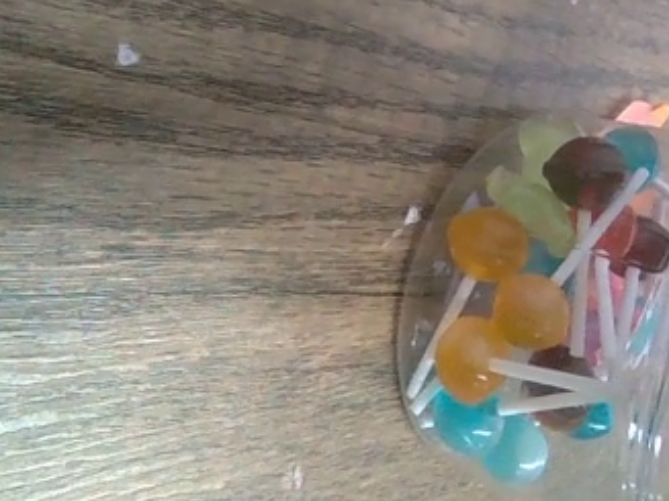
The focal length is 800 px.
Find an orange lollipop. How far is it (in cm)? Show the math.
Pixel: (530, 305)
Edge pixels: (494, 311), (569, 311)
Size in the image = 569 - 494 = 75 px
Actual size: about 1.3 cm
Distance from the camera = focal length * actual size / size in the image = 800 * 1.3 / 75 = 13.9 cm
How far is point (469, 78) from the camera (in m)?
0.16
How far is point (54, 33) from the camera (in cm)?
10.0
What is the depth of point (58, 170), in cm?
10.4
